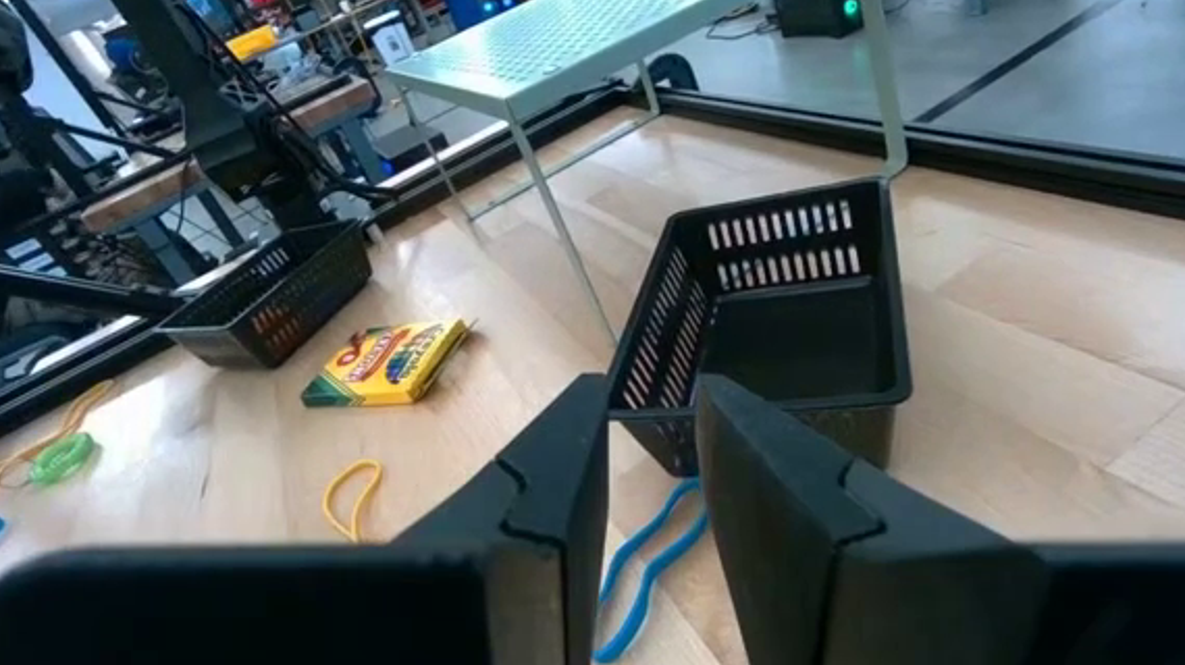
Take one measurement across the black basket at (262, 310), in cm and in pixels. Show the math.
True span: about 16.4 cm
Edges: (200, 359), (363, 237)
Apparent span = sqrt((363 - 200)^2 + (359 - 237)^2) = 204 px
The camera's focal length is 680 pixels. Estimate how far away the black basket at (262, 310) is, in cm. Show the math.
Depth = focal length * true span / apparent span = 680 * 16.4 / 204 = 54.7 cm
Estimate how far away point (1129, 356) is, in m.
0.258
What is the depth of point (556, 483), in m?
0.069
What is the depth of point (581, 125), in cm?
76.0
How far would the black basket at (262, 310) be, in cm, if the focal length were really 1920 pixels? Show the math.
Depth = focal length * true span / apparent span = 1920 * 16.4 / 204 = 154.4 cm
